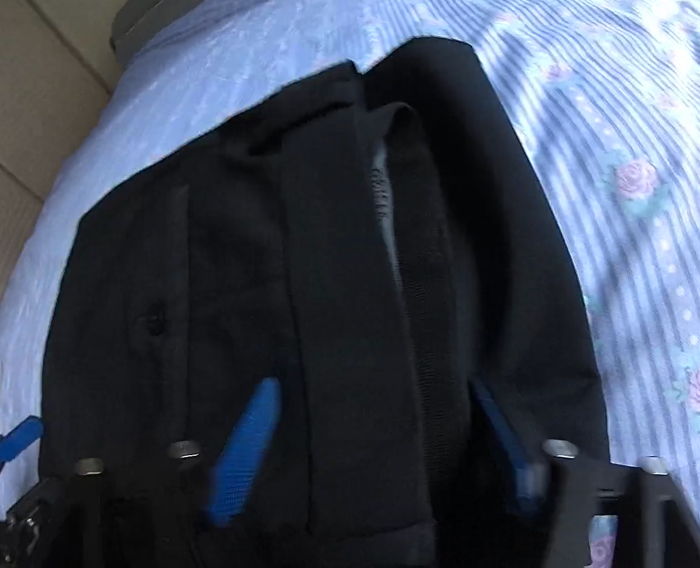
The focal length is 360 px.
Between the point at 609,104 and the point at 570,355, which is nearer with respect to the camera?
the point at 570,355

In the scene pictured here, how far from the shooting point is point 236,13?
692mm

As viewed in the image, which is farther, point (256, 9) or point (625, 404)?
point (256, 9)

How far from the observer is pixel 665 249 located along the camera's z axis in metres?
0.085

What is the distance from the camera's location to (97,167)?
0.503 metres

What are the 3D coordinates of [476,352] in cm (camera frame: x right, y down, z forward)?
(3.8, 2.1, 10.2)

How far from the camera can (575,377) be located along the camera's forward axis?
0.087 meters

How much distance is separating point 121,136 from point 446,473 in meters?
0.677

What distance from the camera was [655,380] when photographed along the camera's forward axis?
2.85 inches

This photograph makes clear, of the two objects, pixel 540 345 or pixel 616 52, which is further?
pixel 616 52

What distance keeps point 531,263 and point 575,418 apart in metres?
0.050

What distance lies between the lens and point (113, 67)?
4.870 feet

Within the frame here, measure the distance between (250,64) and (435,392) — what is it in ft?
1.297

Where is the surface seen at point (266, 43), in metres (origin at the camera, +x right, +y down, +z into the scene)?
(-0.109, -0.299, 0.363)

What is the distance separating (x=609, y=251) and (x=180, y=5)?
170.6 cm

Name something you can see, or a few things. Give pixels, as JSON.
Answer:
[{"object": "pants", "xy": [319, 262]}]

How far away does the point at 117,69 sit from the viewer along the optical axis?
151.0cm

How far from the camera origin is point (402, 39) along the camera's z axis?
0.740ft
